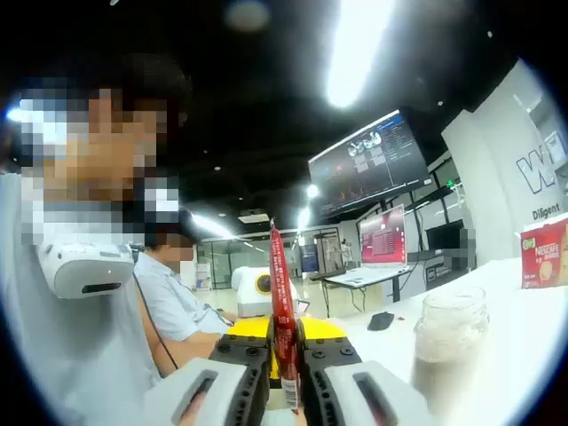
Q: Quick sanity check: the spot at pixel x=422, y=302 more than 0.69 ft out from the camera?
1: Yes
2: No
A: 1
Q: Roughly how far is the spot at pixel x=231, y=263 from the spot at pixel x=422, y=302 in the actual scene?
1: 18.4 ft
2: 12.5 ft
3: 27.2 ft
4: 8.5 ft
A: 1
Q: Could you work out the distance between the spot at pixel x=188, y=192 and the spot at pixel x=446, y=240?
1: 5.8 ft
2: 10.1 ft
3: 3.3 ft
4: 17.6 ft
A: 4
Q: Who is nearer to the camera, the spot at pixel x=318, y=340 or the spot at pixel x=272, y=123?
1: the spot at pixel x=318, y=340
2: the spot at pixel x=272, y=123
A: 1
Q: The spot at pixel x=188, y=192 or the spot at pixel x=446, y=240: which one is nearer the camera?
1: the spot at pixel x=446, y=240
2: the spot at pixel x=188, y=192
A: 1
